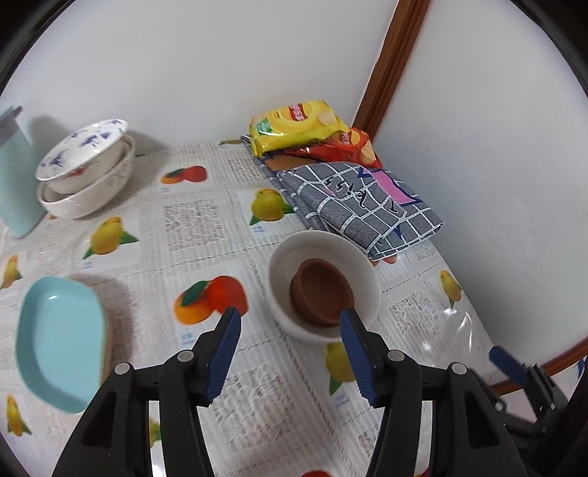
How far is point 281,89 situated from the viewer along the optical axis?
405 mm

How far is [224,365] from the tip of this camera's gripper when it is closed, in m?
0.054

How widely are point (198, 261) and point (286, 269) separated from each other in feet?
0.359

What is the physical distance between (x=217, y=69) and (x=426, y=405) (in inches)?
25.43

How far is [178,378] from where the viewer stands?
6.1 cm

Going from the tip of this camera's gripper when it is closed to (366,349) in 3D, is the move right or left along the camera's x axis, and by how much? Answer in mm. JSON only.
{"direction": "right", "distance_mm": 30}

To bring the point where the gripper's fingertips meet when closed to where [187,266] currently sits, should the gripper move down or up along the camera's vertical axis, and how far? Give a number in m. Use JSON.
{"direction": "up", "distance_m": 0.022}

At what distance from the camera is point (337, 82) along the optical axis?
436 mm

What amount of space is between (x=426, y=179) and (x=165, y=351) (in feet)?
2.025

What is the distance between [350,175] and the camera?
35.8 cm

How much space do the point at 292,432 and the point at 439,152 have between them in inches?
23.52

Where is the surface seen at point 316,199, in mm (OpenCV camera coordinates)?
(35, -76, 295)

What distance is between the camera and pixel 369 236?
0.259 meters

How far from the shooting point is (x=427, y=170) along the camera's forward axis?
458mm

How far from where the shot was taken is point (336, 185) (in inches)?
13.58

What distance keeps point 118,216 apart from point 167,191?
8.8 centimetres

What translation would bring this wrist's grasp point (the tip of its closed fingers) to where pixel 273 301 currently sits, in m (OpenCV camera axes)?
(-0.014, 0.004, 0.056)

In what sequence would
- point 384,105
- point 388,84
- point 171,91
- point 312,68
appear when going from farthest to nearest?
point 384,105
point 388,84
point 312,68
point 171,91

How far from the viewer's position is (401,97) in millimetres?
437

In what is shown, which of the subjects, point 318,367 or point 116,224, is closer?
point 318,367

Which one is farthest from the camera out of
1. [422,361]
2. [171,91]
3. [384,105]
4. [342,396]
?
[384,105]

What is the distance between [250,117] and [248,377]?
0.492 m

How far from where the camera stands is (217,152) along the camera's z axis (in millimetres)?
401

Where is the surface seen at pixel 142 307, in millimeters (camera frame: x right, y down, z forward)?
(-162, 57, 206)

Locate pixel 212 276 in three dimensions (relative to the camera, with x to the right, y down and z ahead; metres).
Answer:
(-0.090, 0.024, 0.250)

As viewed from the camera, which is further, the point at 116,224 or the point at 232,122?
the point at 232,122

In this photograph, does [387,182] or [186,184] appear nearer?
[186,184]
